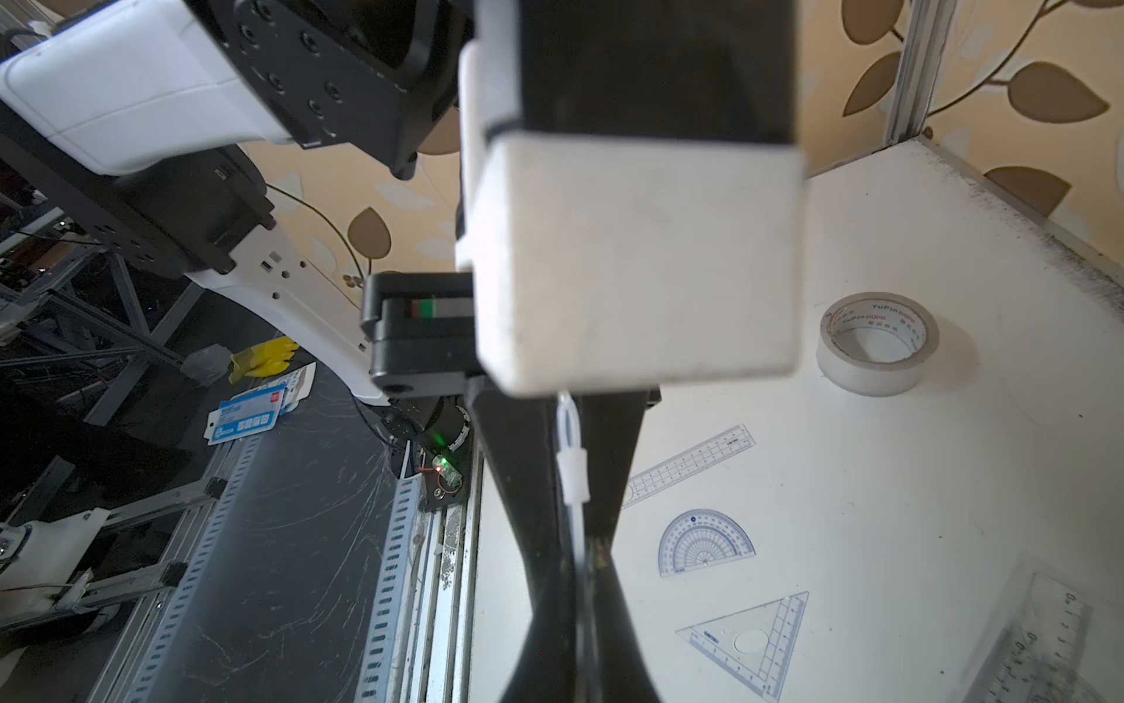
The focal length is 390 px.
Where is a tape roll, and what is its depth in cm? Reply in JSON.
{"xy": [868, 369], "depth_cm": 37.8}
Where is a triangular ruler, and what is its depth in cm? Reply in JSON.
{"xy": [747, 640], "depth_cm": 32.4}
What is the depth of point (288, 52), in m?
0.134
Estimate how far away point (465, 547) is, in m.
0.466
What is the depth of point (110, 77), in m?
0.163
